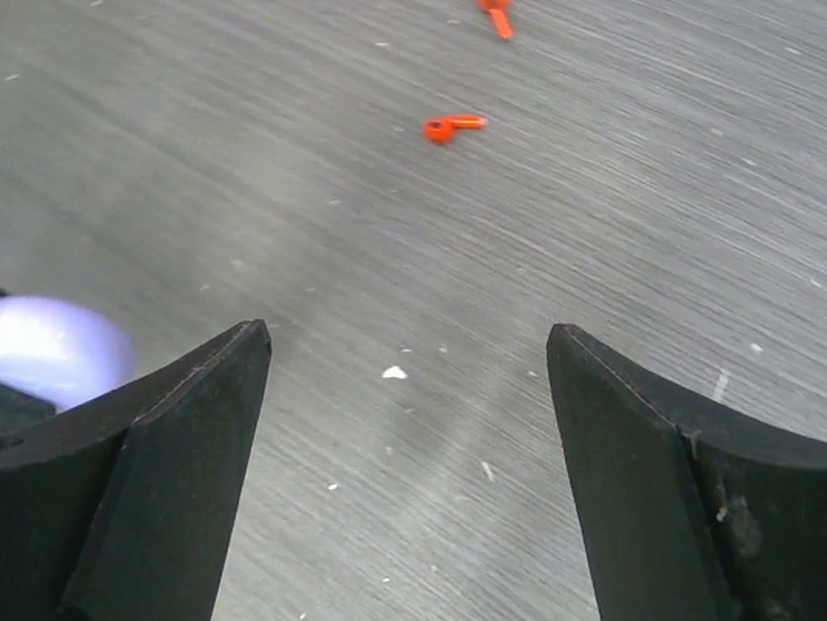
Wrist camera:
> What lateral offset separates the lilac disc seen at [52, 350] from the gripper's fingertips?
A. left by 10 cm
B. right by 10 cm
A
> How far forward, along the gripper's axis, is the lilac disc seen at [52, 350] from the tips of the jaws? Round it.
1 cm
